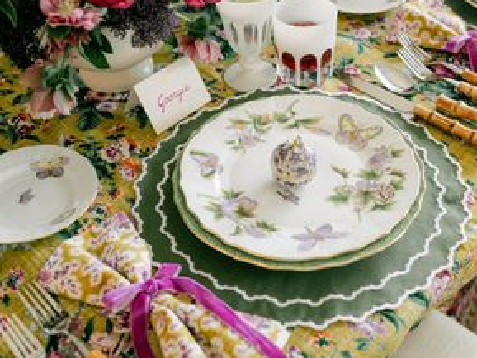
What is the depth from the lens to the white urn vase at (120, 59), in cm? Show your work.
Edges: (73, 62), (153, 62)
Actual span across the line of sight ≈ 12.0 cm
Span in the image = 153 − 73 = 80 px
Focal length ≈ 680 px
Depth = focal length × actual span / span in the image = 680 × 12.0 / 80 = 102.0 cm
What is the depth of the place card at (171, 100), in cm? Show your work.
Edges: (143, 110), (201, 76)
Actual span across the line of sight ≈ 9.5 cm
Span in the image = √((201 − 143)² + (110 − 76)²) = 67 px
Depth = focal length × actual span / span in the image = 680 × 9.5 / 67 = 96.4 cm
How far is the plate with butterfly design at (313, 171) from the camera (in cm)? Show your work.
Edges: (173, 180), (423, 180)
Actual span across the line of sight ≈ 30.7 cm
Span in the image = 423 − 173 = 250 px
Depth = focal length × actual span / span in the image = 680 × 30.7 / 250 = 83.5 cm
